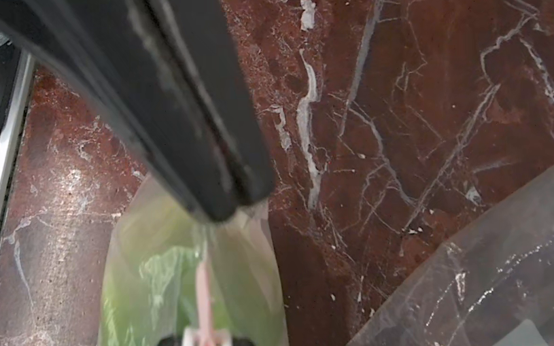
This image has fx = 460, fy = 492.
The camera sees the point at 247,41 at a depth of 15.1 inches.
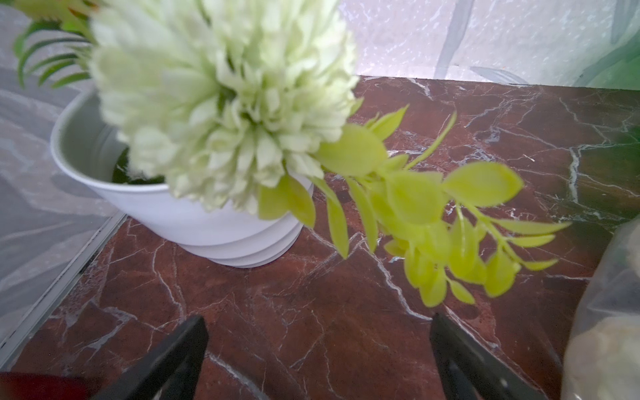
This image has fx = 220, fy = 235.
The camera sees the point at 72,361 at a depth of 5.9 inches.
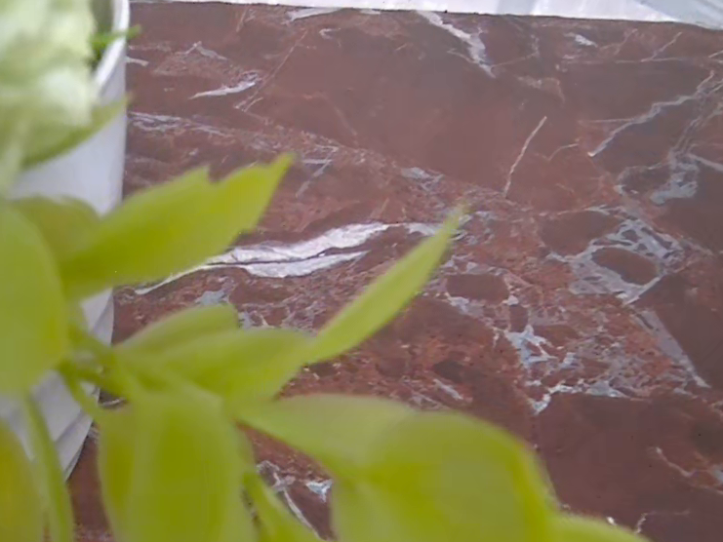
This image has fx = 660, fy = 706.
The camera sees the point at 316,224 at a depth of 10.6 inches.
